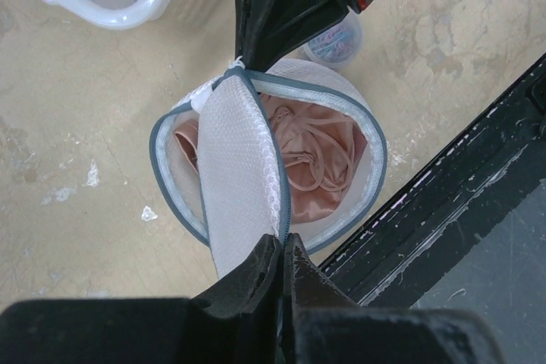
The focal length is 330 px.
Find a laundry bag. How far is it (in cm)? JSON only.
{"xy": [270, 151], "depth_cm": 16.0}
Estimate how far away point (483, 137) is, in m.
0.393
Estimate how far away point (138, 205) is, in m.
0.360
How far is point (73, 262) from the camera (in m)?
0.358
